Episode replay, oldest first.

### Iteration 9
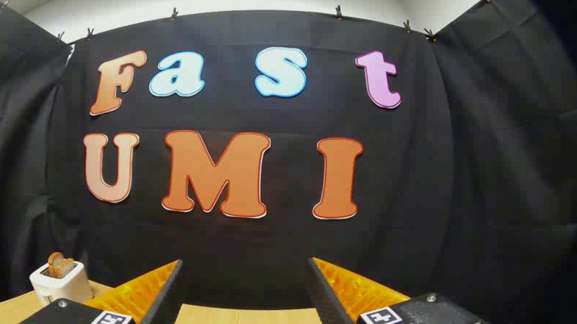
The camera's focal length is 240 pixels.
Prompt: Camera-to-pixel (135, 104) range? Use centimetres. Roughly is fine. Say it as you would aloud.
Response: Seventy-six centimetres.

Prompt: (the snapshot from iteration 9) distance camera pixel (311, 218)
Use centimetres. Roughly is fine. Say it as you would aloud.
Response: Seventy-eight centimetres.


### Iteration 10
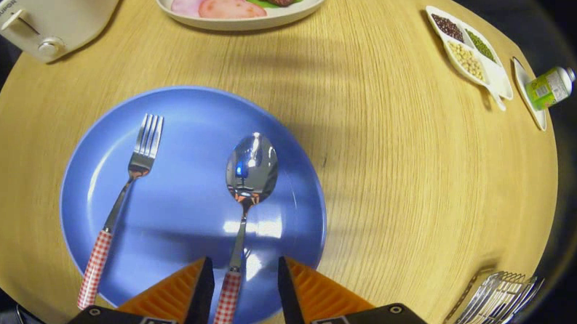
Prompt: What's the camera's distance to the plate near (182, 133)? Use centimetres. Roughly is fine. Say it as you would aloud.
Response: Seventeen centimetres.

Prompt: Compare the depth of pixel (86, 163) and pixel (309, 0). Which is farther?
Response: Pixel (309, 0).


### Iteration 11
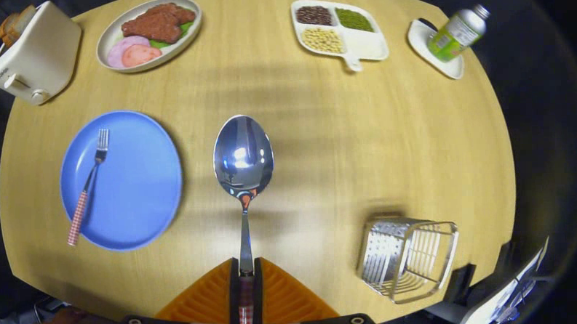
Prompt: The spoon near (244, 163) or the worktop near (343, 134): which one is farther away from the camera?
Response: The worktop.

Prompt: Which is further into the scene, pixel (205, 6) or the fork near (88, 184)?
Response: Pixel (205, 6).


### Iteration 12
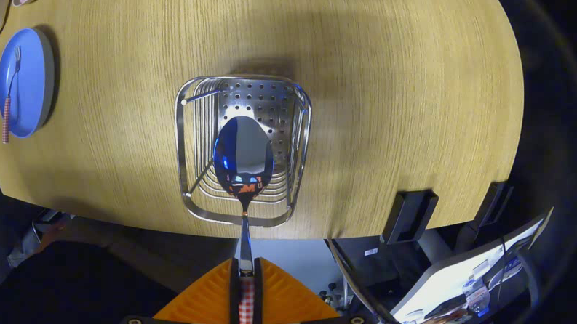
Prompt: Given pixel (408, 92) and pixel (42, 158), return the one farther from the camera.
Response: Pixel (42, 158).

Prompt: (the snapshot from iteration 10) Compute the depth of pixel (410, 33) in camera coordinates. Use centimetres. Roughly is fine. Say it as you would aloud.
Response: Twenty-two centimetres.

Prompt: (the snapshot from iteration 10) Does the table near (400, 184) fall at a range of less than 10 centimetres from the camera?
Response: Nope.


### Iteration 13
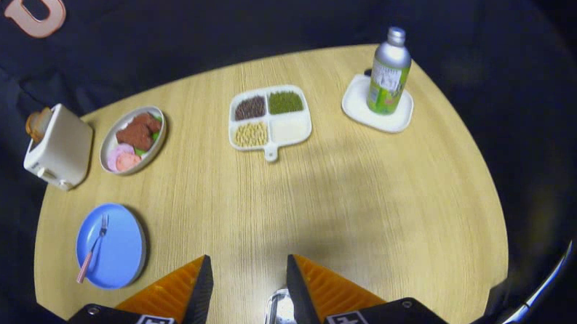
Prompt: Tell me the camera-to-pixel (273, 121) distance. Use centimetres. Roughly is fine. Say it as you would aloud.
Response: Forty-four centimetres.


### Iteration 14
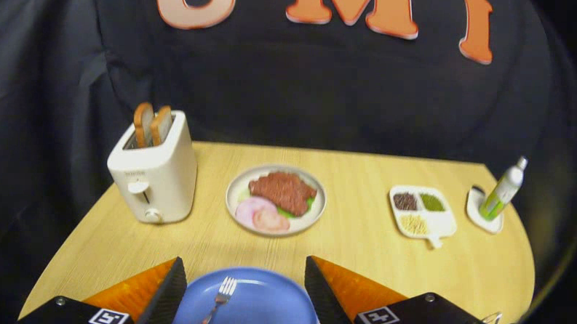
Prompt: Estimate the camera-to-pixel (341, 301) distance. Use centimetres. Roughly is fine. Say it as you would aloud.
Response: Nine centimetres.

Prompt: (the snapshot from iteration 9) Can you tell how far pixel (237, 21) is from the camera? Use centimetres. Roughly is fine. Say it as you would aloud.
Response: Eighty-four centimetres.

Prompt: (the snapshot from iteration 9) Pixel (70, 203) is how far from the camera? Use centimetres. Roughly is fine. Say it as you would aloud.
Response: Sixty-nine centimetres.

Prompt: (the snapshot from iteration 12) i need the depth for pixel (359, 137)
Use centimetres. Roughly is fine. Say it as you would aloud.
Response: Twenty-three centimetres.

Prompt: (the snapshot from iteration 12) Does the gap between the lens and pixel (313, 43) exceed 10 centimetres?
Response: Yep.

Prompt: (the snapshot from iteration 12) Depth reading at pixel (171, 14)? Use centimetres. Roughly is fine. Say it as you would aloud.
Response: Seventeen centimetres.

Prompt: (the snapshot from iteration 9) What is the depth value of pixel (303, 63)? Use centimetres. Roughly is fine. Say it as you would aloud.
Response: Eighty-three centimetres.

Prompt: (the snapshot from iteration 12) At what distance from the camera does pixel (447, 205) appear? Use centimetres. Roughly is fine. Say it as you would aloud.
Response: Twenty-seven centimetres.

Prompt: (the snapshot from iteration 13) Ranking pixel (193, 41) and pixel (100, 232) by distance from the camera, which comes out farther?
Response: Pixel (193, 41).

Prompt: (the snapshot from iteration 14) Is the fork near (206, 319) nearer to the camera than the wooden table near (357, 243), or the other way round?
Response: The fork.

